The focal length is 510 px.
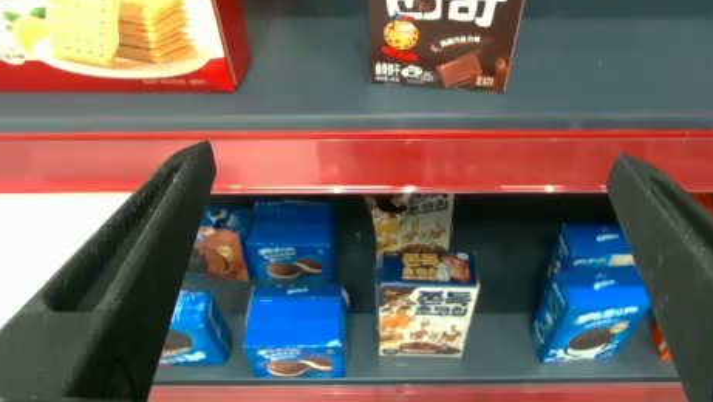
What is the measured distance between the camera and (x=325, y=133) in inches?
11.77

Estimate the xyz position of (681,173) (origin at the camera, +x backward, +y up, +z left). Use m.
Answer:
(-0.300, 0.016, -0.193)

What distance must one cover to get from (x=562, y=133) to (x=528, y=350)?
39.8 cm

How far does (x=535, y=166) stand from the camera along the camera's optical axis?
0.300 metres

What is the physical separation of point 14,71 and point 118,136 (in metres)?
0.080

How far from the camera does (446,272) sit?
51.8 centimetres

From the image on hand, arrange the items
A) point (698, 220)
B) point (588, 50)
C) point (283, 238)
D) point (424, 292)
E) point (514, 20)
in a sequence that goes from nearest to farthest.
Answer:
point (698, 220)
point (514, 20)
point (588, 50)
point (424, 292)
point (283, 238)

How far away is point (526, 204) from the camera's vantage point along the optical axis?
747mm

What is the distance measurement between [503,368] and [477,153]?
38.8cm

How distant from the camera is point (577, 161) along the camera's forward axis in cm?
29.7

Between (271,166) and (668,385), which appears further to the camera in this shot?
(668,385)

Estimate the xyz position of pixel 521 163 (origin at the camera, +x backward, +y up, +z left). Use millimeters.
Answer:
(-299, 22, -96)

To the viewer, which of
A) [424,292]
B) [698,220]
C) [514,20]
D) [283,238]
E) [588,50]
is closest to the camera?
[698,220]

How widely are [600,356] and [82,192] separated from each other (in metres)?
0.564

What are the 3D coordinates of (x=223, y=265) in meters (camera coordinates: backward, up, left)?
(-0.687, -0.085, 0.178)

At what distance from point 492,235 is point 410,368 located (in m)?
0.226

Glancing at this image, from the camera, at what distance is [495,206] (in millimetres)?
745

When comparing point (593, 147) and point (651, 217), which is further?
point (593, 147)

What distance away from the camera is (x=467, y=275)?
1.695ft

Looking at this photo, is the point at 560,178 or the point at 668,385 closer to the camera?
the point at 560,178

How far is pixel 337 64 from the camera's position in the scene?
34.0cm

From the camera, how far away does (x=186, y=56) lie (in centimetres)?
30.2

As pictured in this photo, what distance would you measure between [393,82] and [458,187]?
0.077 meters
